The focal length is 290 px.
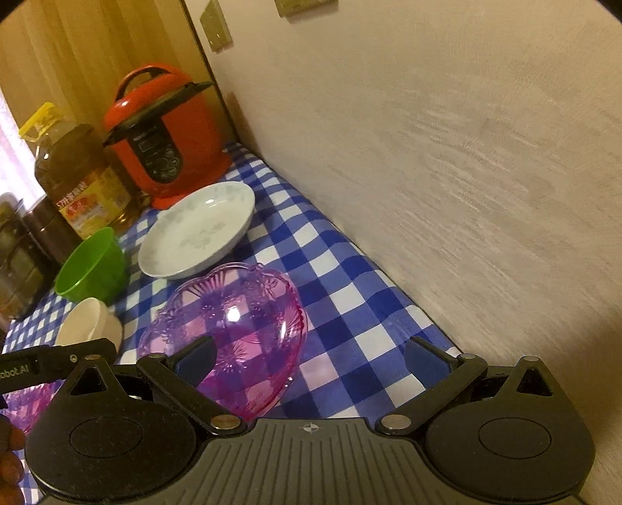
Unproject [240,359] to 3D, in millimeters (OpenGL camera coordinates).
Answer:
(-67, -87, -265)

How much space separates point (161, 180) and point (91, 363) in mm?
502

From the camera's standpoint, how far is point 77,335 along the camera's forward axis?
0.34 m

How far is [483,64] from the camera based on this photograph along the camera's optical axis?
0.253 ft

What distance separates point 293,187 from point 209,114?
0.824 ft

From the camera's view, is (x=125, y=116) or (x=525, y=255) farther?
(x=125, y=116)

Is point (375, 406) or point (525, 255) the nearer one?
point (525, 255)

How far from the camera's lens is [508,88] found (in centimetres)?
7.4

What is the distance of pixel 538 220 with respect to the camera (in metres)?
0.10

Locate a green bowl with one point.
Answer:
(91, 267)

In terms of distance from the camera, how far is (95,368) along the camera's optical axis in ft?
0.22

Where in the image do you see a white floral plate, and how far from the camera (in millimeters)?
(198, 228), 436 millimeters

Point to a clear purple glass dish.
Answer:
(234, 329)

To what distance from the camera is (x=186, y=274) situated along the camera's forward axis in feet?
1.14

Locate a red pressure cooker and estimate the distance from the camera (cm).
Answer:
(168, 136), 43.0 cm

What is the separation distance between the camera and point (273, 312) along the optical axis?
0.29 metres

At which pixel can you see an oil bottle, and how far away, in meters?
(78,171), 0.416 meters

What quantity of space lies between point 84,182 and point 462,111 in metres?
0.62

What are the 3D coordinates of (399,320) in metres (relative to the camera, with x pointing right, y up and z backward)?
(0.078, -0.045, -0.244)

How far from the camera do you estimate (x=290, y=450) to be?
0.05m

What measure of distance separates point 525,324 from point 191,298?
1.123 ft

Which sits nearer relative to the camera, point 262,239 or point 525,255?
point 525,255
